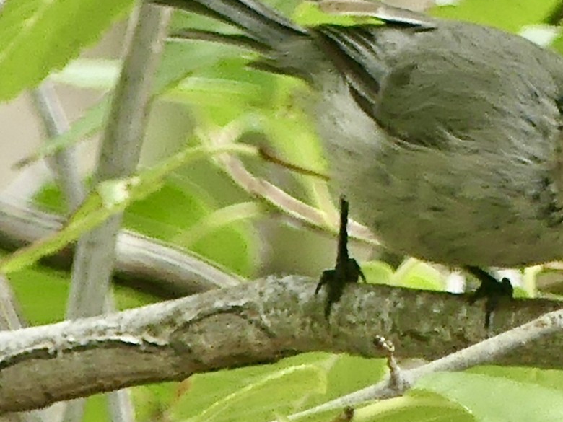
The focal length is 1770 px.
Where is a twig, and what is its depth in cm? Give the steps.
Position in the image: (286, 202)
Edge pixels: (214, 159), (377, 245)
Span in the image = √((377 − 214)² + (245 − 159)²) = 184 px
Physical span ≈ 3.3 cm
Depth = focal length × physical span ÷ span in the image = 1770 × 3.3 ÷ 184 = 31.7 cm
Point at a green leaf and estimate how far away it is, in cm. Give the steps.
Position in the image: (163, 84)
Edge pixels: (24, 160), (227, 51)
Span in the image = √((227 − 24)² + (160 − 51)²) = 230 px
Physical span ≈ 3.7 cm
Depth = focal length × physical span ÷ span in the image = 1770 × 3.7 ÷ 230 = 28.5 cm
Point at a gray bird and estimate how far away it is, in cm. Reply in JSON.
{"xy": [450, 128], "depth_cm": 31.5}
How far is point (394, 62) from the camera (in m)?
0.329
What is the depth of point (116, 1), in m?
0.260
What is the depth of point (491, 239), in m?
0.302
